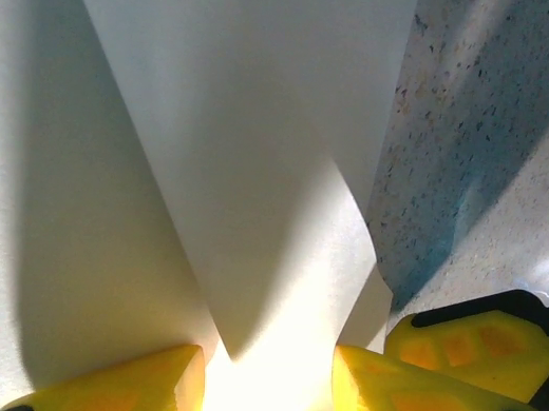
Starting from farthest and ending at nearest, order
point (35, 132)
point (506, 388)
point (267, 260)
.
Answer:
point (506, 388), point (267, 260), point (35, 132)

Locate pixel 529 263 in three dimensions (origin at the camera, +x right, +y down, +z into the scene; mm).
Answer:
(173, 40, 283)

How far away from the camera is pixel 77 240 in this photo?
63 mm

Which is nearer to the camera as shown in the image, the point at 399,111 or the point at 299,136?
the point at 299,136

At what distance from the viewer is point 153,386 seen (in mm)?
70

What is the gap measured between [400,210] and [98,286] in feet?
0.308

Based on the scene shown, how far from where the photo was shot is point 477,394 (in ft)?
0.225

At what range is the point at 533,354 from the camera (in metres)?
0.114

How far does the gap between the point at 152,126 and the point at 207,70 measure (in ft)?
0.044

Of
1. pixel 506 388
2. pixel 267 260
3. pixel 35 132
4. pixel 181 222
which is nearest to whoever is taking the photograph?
pixel 35 132

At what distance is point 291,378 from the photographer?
0.403 ft

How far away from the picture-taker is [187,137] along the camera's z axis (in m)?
0.070

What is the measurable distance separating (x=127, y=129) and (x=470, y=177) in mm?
136

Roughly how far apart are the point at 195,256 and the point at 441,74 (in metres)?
0.087

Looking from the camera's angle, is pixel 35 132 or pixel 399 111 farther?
pixel 399 111

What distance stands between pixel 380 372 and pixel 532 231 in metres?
0.227

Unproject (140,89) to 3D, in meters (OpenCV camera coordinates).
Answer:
(-0.020, -0.018, 0.062)

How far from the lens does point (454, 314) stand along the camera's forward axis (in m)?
0.132

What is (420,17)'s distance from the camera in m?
0.102

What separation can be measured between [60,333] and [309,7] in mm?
73

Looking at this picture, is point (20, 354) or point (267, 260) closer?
point (20, 354)

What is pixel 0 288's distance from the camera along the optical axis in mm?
57

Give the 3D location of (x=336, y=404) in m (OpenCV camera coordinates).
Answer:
(0.013, 0.043, 0.087)
